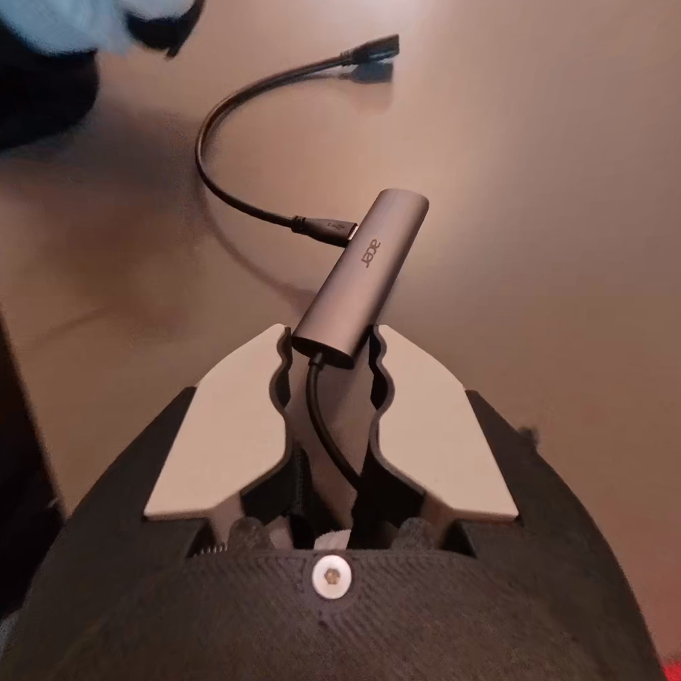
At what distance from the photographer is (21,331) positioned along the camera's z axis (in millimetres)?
207

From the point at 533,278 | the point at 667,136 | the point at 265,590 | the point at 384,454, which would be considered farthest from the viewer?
the point at 667,136

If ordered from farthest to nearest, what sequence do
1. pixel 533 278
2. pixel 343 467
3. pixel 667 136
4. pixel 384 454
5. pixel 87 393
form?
pixel 667 136, pixel 533 278, pixel 87 393, pixel 343 467, pixel 384 454

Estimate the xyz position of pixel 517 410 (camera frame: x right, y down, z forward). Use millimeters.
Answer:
(112, 45, 209)

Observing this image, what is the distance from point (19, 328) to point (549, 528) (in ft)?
0.950

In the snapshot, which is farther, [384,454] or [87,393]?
[87,393]

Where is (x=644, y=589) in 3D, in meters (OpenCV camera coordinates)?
(0.178, 0.147, 0.192)

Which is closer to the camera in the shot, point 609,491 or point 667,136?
point 609,491

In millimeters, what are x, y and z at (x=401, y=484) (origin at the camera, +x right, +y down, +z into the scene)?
(13, 30, 67)

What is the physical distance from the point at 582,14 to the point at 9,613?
26.63 inches

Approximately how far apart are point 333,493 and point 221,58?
31.7cm

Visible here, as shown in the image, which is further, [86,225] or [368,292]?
[86,225]

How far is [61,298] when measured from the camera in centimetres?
21.1

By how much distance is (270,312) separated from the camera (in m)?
0.215

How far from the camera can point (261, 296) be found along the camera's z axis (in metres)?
0.217

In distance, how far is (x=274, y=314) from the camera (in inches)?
8.46

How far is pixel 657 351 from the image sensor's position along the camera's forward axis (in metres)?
0.218

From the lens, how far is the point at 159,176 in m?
0.229

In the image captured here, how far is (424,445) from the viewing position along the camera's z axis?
0.076 m

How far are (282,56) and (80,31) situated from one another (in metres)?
0.133

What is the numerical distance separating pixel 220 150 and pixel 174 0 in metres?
0.081

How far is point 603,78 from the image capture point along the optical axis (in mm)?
254

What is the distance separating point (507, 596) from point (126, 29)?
267 mm
